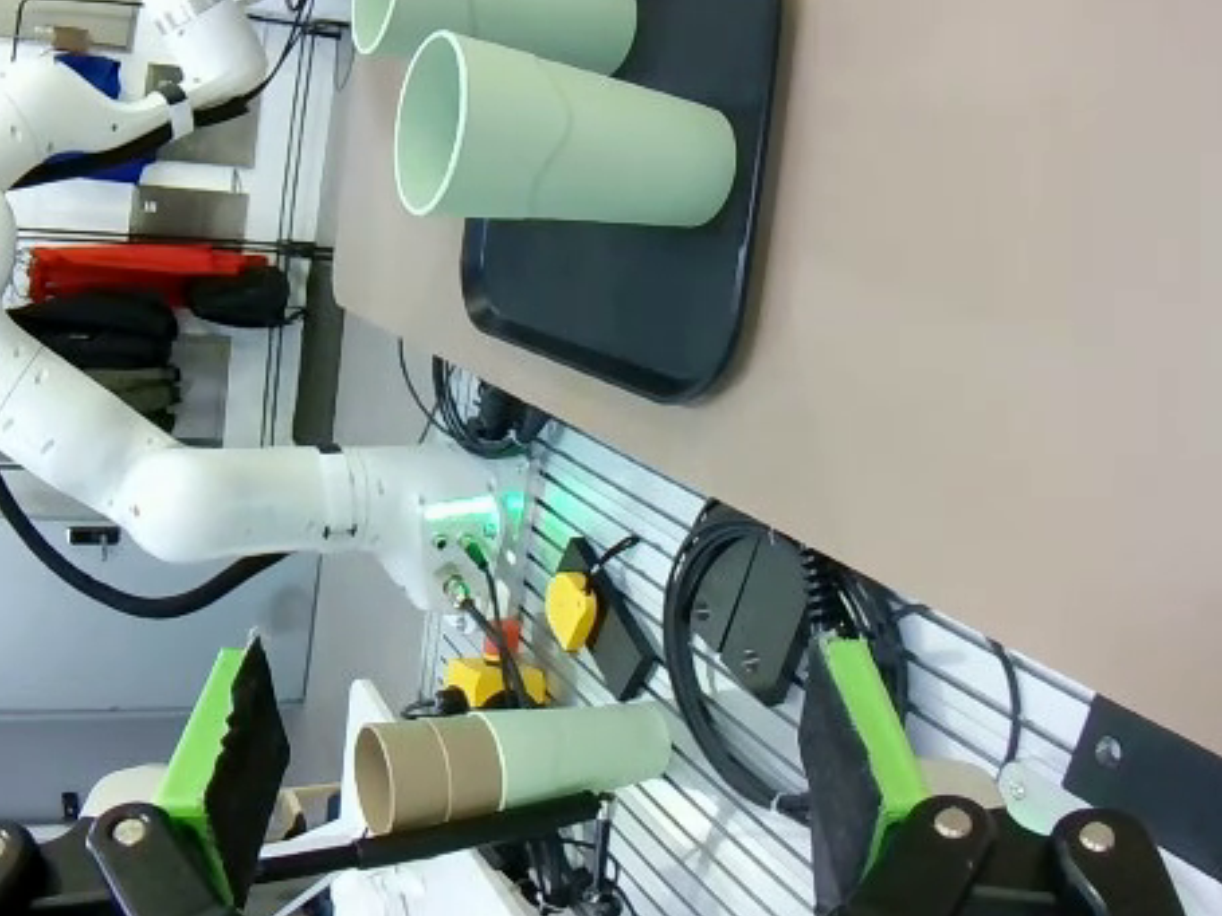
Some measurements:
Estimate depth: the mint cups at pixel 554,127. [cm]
About 42.7 centimetres.
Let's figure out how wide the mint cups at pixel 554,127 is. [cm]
Just about 7.5 centimetres.
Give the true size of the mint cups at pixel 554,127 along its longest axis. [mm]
Somewhere around 175 millimetres.
